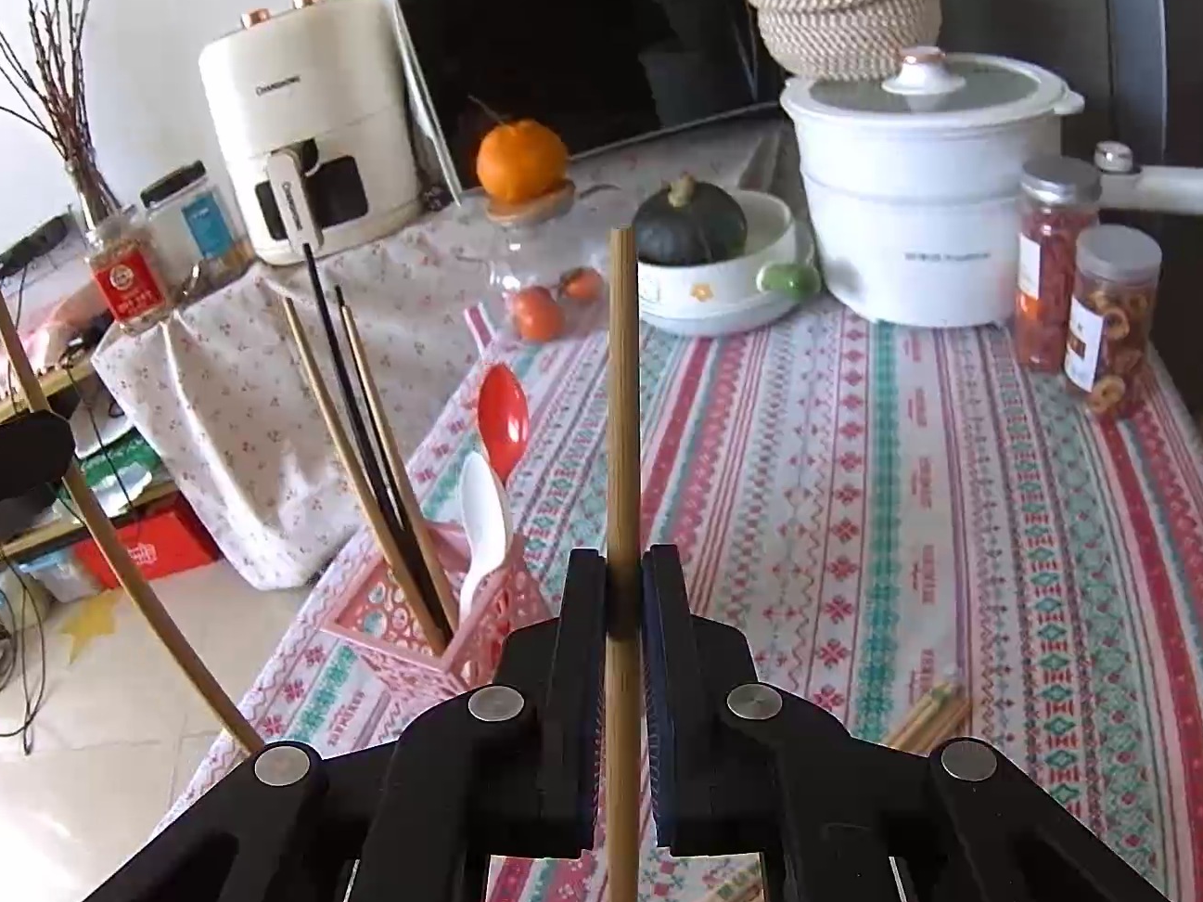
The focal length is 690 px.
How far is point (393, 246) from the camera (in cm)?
75.8
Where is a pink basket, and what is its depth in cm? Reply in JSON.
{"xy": [401, 663], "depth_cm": 26.4}
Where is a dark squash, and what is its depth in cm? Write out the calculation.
Location: (690, 223)
Endpoints: (633, 225), (744, 214)
Size in the image = sqrt((744 - 633)^2 + (225 - 214)^2) = 112 px
True size: about 9.5 cm
Depth = focal length * true size / size in the image = 690 * 9.5 / 112 = 58.5 cm
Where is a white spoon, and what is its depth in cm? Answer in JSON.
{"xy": [483, 499], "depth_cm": 28.3}
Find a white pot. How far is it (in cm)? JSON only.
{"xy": [911, 164], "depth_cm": 42.8}
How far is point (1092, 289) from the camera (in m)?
0.351
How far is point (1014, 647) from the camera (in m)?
0.288
